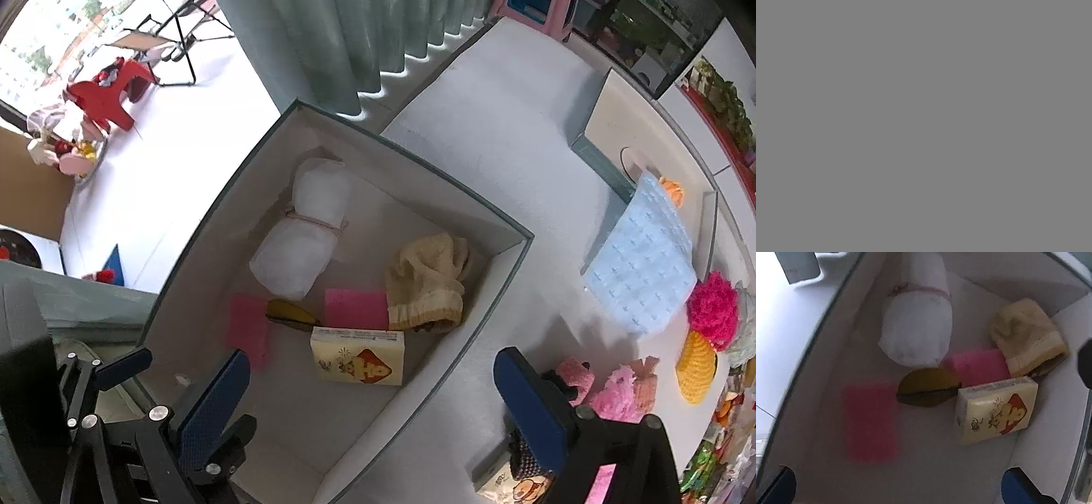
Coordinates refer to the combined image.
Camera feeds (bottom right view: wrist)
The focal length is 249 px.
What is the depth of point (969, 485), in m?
0.221
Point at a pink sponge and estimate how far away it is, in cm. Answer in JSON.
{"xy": [977, 367], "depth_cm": 21.3}
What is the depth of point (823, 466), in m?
0.206
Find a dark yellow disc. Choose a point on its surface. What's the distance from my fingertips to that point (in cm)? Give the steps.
Where the fingertips would meet: at (896, 461), depth ≈ 13.1 cm
Dark yellow disc: at (929, 387), depth ≈ 19.5 cm
Ahead = object depth - fingertip depth = 19.5 - 13.1 = 6.4 cm
Right of the fingertips ≈ 2.6 cm
Down from the fingertips ≈ -4.2 cm
Straight-line distance = √(ahead² + right² + down²) = √(6.4² + 2.6² + (-4.2)²) = 8.1 cm
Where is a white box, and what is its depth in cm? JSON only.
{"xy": [822, 331], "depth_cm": 13.6}
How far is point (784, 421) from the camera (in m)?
0.131
